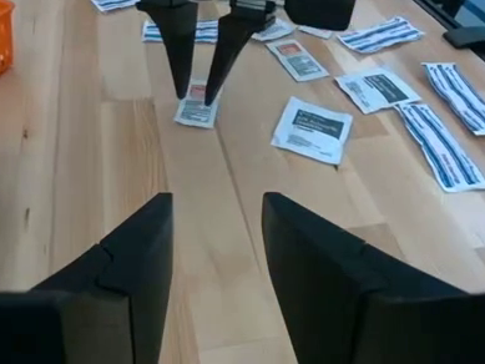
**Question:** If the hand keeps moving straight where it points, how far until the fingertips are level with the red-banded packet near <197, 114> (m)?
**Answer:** Approximately 0.224 metres

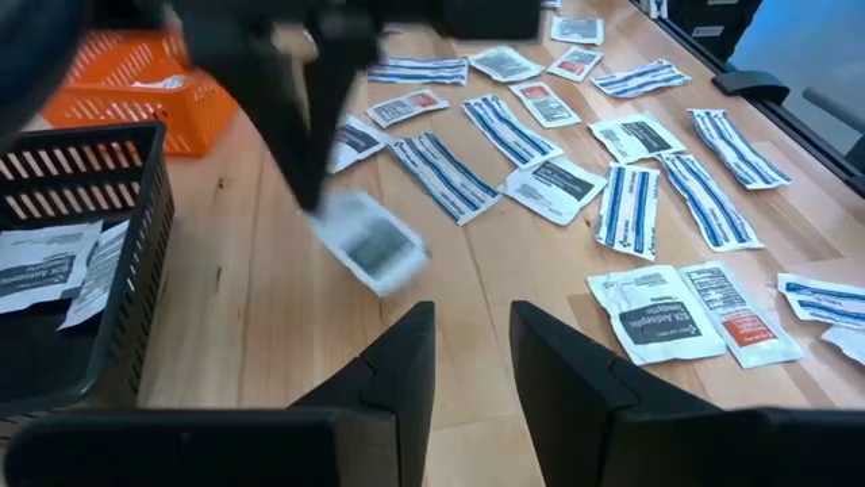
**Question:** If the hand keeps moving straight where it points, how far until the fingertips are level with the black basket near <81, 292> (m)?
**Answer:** Approximately 0.094 metres

